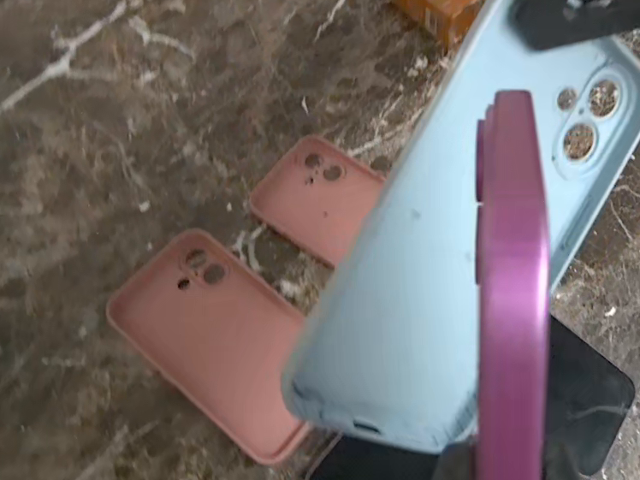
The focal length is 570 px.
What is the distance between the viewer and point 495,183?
0.067 m

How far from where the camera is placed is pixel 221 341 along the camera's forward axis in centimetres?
42.1

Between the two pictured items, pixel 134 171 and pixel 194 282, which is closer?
pixel 194 282

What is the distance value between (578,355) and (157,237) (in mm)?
305

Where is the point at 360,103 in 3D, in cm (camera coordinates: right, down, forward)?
(3.6, -10.9, 49.8)

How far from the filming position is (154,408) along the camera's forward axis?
1.351ft

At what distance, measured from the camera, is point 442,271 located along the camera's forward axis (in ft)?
0.627

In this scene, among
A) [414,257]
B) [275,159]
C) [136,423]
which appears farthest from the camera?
[275,159]

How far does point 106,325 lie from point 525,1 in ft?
1.162

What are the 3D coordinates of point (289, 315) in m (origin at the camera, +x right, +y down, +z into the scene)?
(-0.015, 0.045, 0.423)

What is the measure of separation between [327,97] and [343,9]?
102 millimetres

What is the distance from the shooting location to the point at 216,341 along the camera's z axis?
0.422 meters

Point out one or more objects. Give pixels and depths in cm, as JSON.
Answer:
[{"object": "purple phone", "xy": [512, 299], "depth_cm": 6.0}]

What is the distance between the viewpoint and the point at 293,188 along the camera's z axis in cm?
46.4

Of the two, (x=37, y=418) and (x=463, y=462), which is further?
(x=37, y=418)

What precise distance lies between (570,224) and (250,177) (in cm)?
31.4

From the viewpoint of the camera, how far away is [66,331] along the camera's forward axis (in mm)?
440

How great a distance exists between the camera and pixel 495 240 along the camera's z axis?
0.061m
